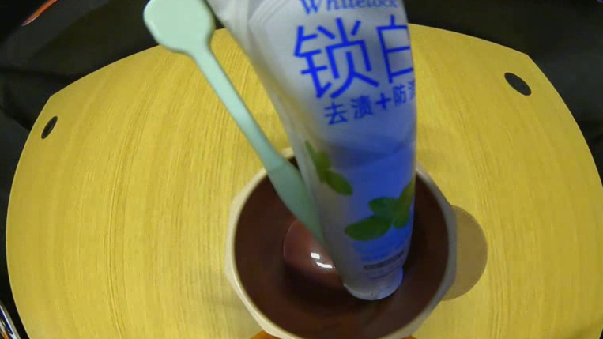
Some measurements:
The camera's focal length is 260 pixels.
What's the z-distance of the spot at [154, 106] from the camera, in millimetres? Approximately 386 millimetres
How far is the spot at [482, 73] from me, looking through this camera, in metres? Approximately 0.375 metres
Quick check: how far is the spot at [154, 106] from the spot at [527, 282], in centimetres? Approximately 69.1 centimetres
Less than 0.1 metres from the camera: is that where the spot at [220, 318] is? No
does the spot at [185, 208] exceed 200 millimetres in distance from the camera Yes
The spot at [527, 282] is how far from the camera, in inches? Approximately 8.8 inches
